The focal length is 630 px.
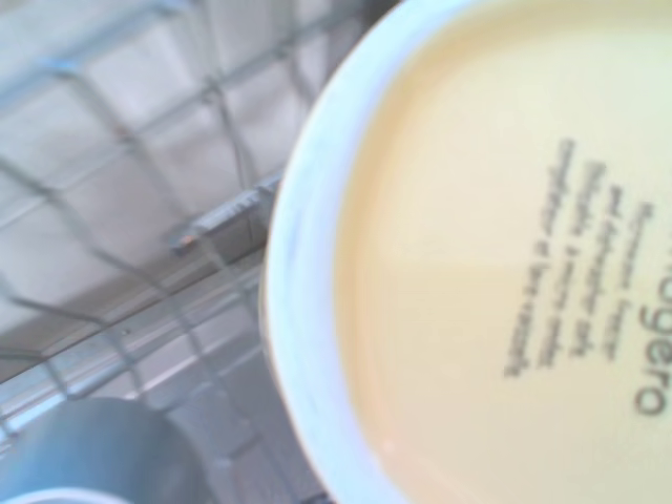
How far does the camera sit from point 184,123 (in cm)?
41.5

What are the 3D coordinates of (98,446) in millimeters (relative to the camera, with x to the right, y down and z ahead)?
(-96, 75, 248)

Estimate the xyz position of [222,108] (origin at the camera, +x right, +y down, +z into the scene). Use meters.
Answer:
(-0.082, -0.098, 0.420)

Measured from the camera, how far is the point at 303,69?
0.42 m

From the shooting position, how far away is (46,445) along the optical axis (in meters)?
0.24

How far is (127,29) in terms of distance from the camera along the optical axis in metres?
0.31

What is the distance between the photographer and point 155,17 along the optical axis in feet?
1.00

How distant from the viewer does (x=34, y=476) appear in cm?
21.8

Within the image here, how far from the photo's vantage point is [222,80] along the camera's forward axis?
388 mm

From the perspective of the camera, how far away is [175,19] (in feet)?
1.04

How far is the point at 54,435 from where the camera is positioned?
9.88 inches

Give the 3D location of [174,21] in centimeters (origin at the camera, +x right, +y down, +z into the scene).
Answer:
(-8.5, -11.7, 31.8)
